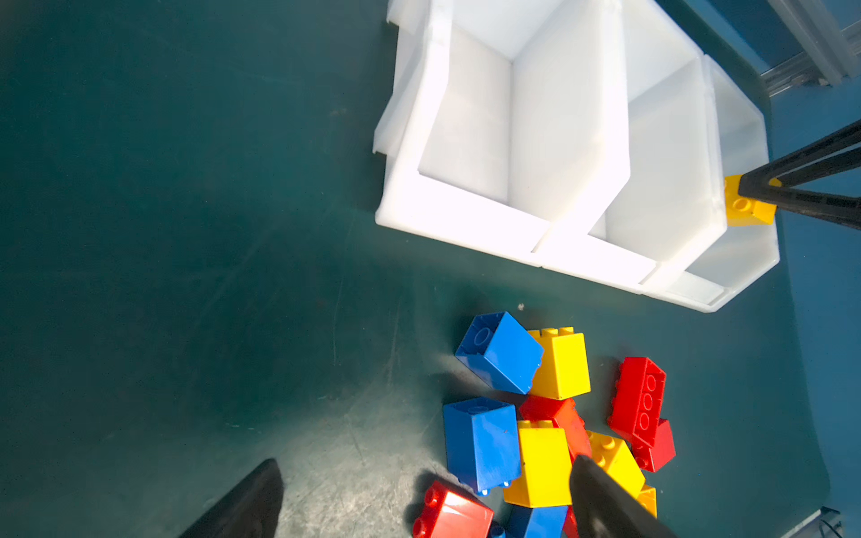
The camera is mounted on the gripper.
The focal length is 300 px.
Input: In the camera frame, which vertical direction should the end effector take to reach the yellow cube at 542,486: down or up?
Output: Down
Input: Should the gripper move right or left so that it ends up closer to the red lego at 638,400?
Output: Right
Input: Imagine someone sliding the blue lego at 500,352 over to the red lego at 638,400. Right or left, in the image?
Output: Right
